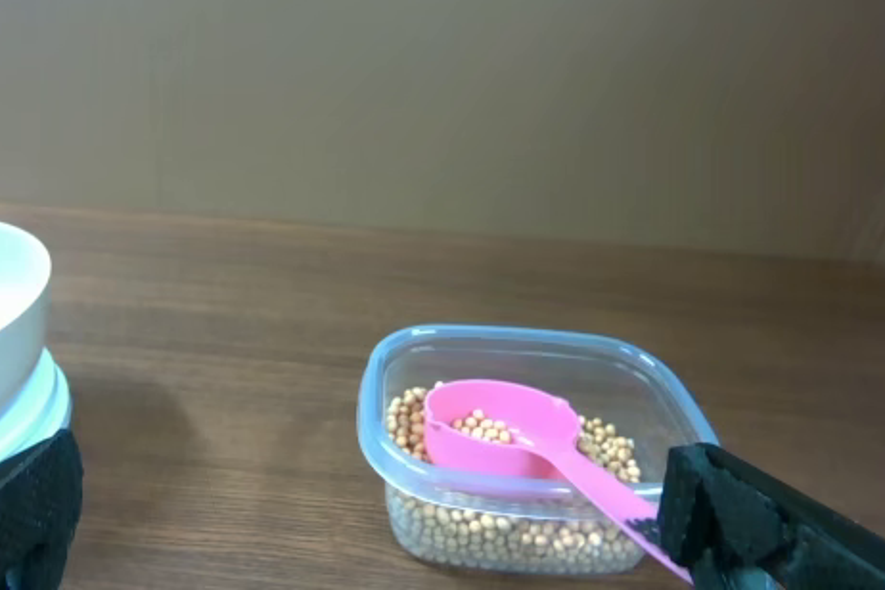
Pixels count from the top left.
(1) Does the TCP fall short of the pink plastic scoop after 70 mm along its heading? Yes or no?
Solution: yes
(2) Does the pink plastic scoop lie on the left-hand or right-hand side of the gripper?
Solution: right
